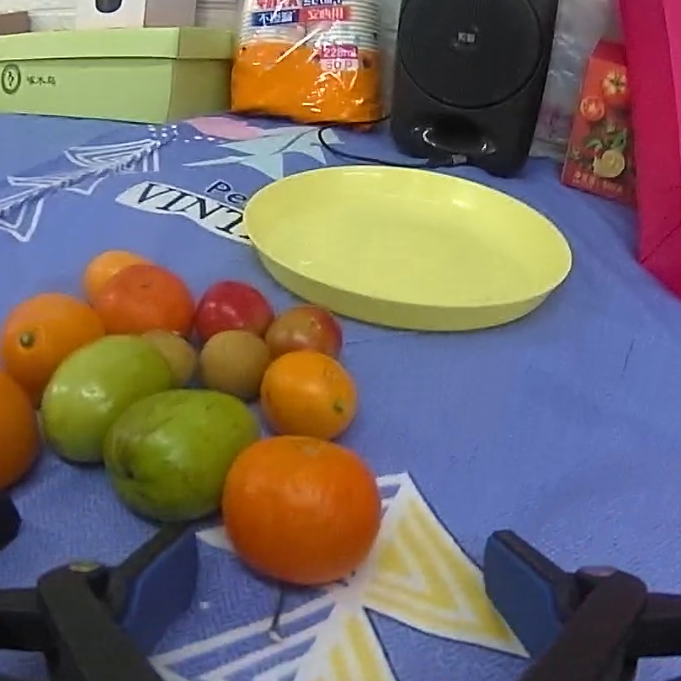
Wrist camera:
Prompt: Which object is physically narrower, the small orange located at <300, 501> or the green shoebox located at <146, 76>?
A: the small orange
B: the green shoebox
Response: A: the small orange

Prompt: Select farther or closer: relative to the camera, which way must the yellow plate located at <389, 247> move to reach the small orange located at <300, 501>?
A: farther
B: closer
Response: B: closer

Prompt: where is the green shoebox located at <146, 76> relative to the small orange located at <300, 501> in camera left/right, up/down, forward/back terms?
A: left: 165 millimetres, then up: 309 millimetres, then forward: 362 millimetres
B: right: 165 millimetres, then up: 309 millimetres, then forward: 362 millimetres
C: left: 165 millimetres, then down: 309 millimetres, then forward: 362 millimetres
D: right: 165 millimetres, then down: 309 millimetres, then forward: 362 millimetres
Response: A: left: 165 millimetres, then up: 309 millimetres, then forward: 362 millimetres

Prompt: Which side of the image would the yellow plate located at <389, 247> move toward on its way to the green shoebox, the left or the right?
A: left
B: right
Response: A: left

